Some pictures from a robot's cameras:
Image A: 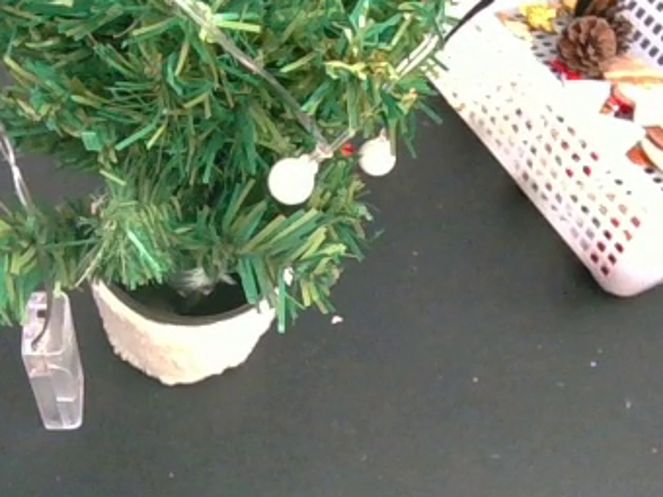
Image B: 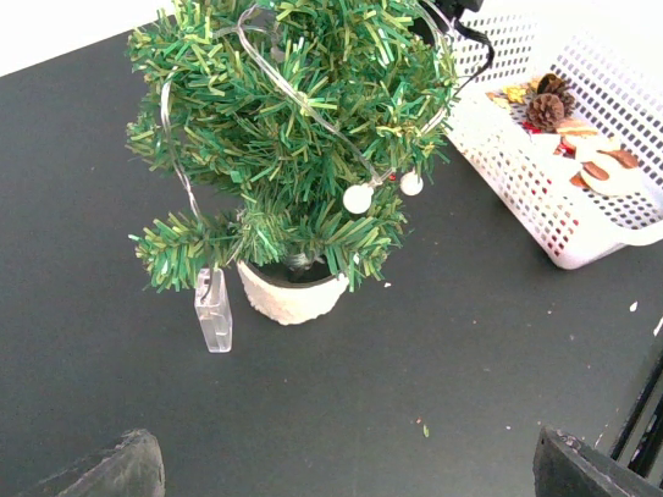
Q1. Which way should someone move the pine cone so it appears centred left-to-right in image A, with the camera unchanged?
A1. left

